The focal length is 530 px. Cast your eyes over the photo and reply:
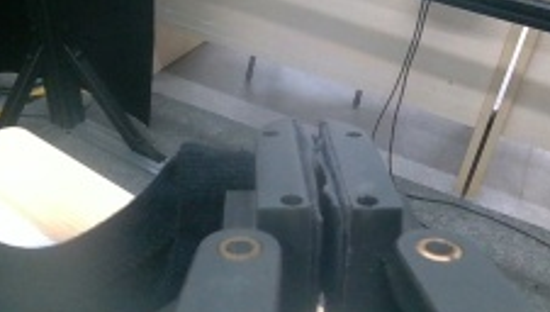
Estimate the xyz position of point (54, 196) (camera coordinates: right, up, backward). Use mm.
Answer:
(-233, -42, -556)

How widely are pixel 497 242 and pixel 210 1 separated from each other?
1.070 meters

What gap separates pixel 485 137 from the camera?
4.663 ft

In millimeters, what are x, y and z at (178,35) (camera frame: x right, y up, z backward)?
(-374, 469, -2027)

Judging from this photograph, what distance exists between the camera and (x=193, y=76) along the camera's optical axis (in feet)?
6.526

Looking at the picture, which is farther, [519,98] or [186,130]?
[186,130]

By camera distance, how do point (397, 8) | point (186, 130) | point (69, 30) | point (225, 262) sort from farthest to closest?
1. point (186, 130)
2. point (69, 30)
3. point (397, 8)
4. point (225, 262)

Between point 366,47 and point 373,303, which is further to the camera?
point 366,47

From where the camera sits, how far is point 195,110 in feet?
5.972

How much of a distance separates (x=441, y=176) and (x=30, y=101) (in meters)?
1.362

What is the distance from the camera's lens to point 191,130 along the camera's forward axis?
1.727m

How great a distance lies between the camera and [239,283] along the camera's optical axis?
6.3cm

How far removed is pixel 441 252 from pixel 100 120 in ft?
5.750

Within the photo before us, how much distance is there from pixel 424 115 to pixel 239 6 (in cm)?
76.7

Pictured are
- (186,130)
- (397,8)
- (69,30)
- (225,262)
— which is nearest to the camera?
(225,262)

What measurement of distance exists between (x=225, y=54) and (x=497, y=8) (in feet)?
4.654

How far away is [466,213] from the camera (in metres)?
1.512

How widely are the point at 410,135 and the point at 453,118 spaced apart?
353 millimetres

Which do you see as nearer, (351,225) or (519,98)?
(351,225)

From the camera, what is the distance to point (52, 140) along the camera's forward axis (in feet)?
5.377

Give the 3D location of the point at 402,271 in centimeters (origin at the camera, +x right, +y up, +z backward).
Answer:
(1.6, -1.4, -6.7)

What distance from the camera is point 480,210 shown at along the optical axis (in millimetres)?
1527

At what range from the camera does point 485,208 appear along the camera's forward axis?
60.42 inches
